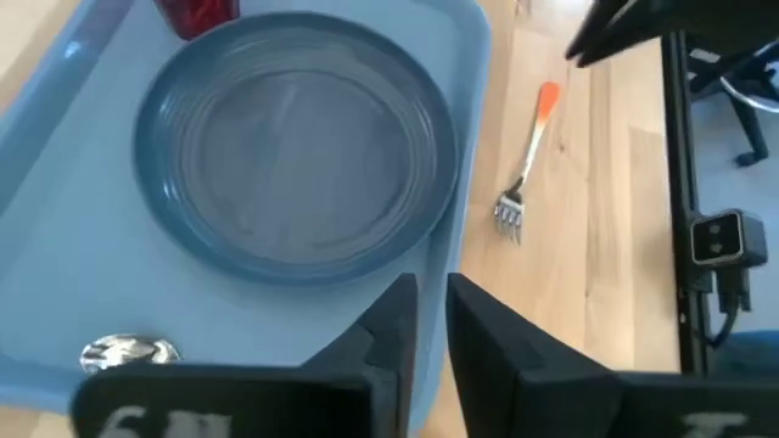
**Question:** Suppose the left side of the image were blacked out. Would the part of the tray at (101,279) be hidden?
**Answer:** yes

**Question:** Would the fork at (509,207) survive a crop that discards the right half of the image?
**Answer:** no

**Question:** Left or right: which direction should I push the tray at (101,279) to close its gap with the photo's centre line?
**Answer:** right

